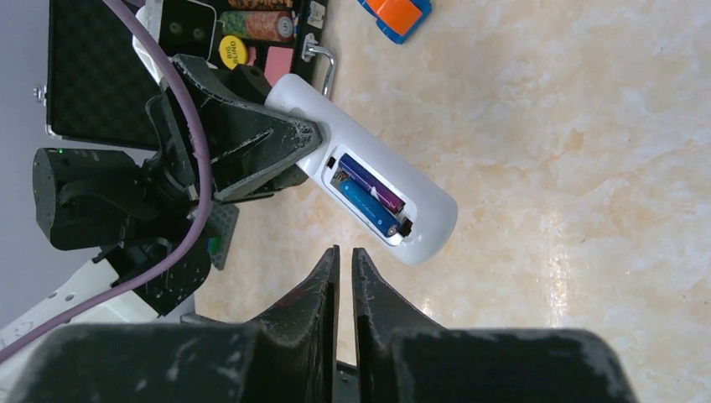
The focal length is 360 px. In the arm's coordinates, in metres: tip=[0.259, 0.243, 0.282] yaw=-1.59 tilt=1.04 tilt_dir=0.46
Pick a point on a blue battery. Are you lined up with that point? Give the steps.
Blue battery: at (366, 203)
Going straight down, the gripper lands at: (401, 244)
Gap right in the image: about -0.018 m
Gap up in the image: about 0.021 m
Image right, in the arm's axes = (cos(yaw), sin(yaw)) = (cos(-1.59), sin(-1.59)) = (-0.019, -1.000)
Image up, in the arm's axes = (-sin(yaw), cos(yaw)) = (1.000, -0.019)
Move = gap right * image right + gap up * image up = -0.018 * (-0.019, -1.000) + 0.021 * (1.000, -0.019) = (0.021, 0.018) m
New position = tip + move = (0.259, 0.243) + (0.021, 0.018) = (0.280, 0.261) m
Length of the move = sqrt(0.021^2 + 0.018^2) = 0.028 m
Lined up (within 0.02 m)? 0.028 >= 0.02, so no
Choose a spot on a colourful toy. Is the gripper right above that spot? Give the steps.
Colourful toy: at (398, 29)
Going straight down, the gripper lands at: (401, 244)
Gap right in the image: about -0.109 m
Gap up in the image: about 0.211 m
Image right, in the arm's axes = (cos(yaw), sin(yaw)) = (cos(-1.59), sin(-1.59)) = (-0.019, -1.000)
Image up, in the arm's axes = (-sin(yaw), cos(yaw)) = (1.000, -0.019)
Move = gap right * image right + gap up * image up = -0.109 * (-0.019, -1.000) + 0.211 * (1.000, -0.019) = (0.213, 0.105) m
New position = tip + move = (0.259, 0.243) + (0.213, 0.105) = (0.472, 0.348) m
Length of the move = sqrt(0.213^2 + 0.105^2) = 0.237 m
Lined up (within 0.02 m)? 0.237 >= 0.02, so no
